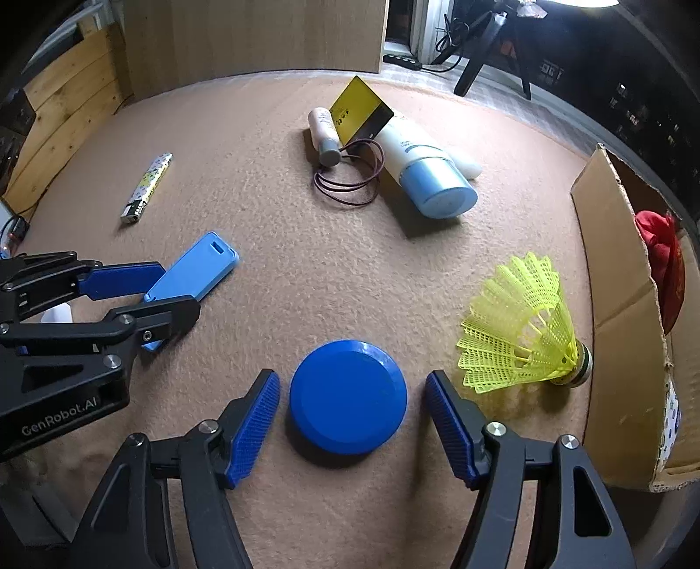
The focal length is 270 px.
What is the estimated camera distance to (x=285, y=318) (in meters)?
0.132

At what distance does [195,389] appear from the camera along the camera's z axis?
117 mm

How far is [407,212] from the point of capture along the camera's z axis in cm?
15.9

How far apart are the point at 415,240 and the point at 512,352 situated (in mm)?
82

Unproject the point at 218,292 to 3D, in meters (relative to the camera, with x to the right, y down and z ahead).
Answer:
(-0.074, -0.006, 0.138)

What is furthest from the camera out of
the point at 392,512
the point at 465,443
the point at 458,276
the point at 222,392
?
the point at 458,276

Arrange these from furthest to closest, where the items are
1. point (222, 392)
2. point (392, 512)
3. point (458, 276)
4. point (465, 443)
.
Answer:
point (458, 276)
point (222, 392)
point (392, 512)
point (465, 443)

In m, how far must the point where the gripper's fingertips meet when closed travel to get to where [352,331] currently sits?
0.023

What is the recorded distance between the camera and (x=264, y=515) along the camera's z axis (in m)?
0.093

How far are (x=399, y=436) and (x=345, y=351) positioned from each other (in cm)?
4.7

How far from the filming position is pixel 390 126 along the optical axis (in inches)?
6.23

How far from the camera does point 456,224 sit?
0.513 feet

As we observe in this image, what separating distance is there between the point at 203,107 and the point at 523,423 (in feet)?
1.463

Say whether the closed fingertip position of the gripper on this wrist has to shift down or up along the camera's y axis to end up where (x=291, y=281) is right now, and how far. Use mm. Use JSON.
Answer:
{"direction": "up", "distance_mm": 48}

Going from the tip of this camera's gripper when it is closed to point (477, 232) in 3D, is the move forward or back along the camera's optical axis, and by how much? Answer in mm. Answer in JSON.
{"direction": "forward", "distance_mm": 25}

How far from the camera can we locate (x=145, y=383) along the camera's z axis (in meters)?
0.116

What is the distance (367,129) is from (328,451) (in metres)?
0.199

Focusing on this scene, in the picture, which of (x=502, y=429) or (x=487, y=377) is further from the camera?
(x=487, y=377)

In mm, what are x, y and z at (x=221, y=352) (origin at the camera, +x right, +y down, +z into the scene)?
(-66, 25, 125)

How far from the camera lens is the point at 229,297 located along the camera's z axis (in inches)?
5.38

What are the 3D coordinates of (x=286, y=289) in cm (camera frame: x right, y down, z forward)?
(-3.4, -0.8, 13.9)

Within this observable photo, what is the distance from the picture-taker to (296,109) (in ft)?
0.709

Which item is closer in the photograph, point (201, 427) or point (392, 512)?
point (201, 427)

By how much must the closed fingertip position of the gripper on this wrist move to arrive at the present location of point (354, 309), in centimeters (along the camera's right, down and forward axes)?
(0.0, -3.4, 0.5)

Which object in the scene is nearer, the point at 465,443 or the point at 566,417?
the point at 465,443

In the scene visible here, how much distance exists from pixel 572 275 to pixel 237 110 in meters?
0.354

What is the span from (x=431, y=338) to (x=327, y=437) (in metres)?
0.068
